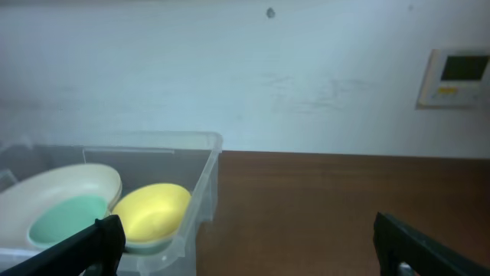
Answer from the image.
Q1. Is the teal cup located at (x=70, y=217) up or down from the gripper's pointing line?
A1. down

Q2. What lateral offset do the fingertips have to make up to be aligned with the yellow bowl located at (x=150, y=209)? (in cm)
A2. left: 15.9 centimetres

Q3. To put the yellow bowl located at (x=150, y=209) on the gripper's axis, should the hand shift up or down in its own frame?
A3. down

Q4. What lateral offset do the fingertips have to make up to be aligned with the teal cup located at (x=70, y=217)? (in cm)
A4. left: 21.3 centimetres

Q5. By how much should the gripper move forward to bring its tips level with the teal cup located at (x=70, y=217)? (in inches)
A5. 6.4 inches

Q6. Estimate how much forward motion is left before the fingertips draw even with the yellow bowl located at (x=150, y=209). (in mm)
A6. 260 millimetres

